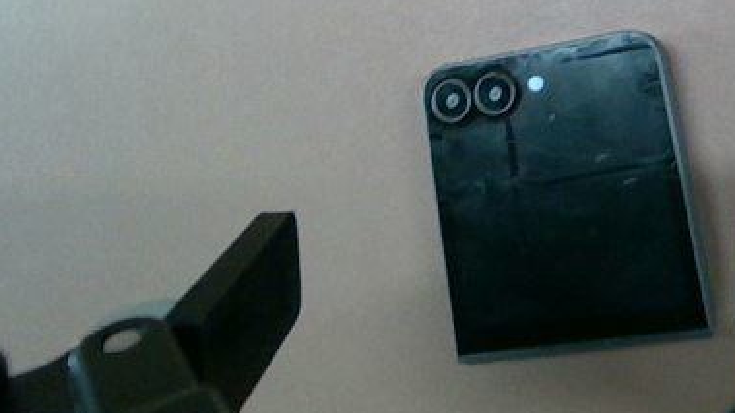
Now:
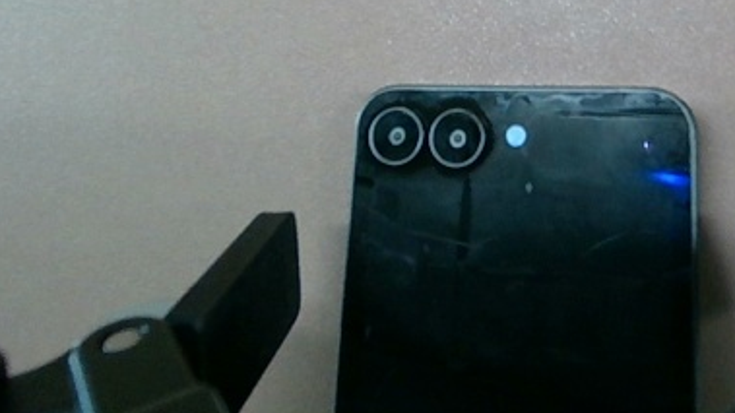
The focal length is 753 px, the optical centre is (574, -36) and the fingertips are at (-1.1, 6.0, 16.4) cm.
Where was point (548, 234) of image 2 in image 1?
[571, 148]
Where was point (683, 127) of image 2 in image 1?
[651, 54]
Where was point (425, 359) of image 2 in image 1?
[505, 252]
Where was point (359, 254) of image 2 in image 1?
[444, 189]
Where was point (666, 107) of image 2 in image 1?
[636, 43]
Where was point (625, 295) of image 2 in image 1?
[635, 183]
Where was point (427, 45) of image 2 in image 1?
[461, 32]
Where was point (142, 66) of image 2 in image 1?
[254, 90]
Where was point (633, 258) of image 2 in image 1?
[635, 155]
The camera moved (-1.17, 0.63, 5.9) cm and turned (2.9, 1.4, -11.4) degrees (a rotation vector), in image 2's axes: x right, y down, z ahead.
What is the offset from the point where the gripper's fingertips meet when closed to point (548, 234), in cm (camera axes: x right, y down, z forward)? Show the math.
In image 1: (571, 148)
Lens distortion: small
Without the rotation = (571, 148) rotated by (-2.9, -1.4, 11.4) degrees = (512, 183)
Parallax in y = 183 - 234 = -51 px
Pixels from centre = 183 - (-36) = 219 px
Depth = (focal length * move down - pixels from centre * move ahead) / parallax = (753 * 0.63 - 219 * 5.9) / (-51) = (474.39 - 1292.1) / (-51) = -817.71 / (-51) = 16.0 cm
Right of the camera = (x - centre x) * depth / focal length = (548 - 574) * 16.0 / 753 = -0.6 cm
Down from the camera = (y - centre y) * depth / focal length = (234 - (-36)) * 16.0 / 753 = 5.7 cm
From the fingertips = (right, down, depth) - fingertips = (-0.6, 5.7, 16.0) - (-1.1, 6.0, 16.4) = (0.5, -0.3, -0.4) cm
If I closed now, would that point be between the fingertips? yes
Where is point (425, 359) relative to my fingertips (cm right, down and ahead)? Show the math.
In image 1: (505, 252)
Lens distortion: small
Without the rotation = (505, 252) rotated by (-2.9, -1.4, 11.4) degrees = (424, 276)
Parallax in y = 276 - 359 = -83 px
Pixels from centre = 276 - (-36) = 312 px
Depth = (focal length * move down - pixels from centre * move ahead) / parallax = (753 * 0.63 - 312 * 5.9) / (-83) = (474.39 - 1840.8) / (-83) = -1366.41 / (-83) = 16.5 cm
Right of the camera = (x - centre x) * depth / focal length = (425 - 574) * 16.5 / 753 = -3.3 cm
Down from the camera = (y - centre y) * depth / focal length = (359 - (-36)) * 16.5 / 753 = 8.7 cm
From the fingertips = (right, down, depth) - fingertips = (-3.3, 8.7, 16.5) - (-1.1, 6.0, 16.4) = (-2.2, 2.7, 0.1) cm
If I closed now, would that point be between the fingertips? no
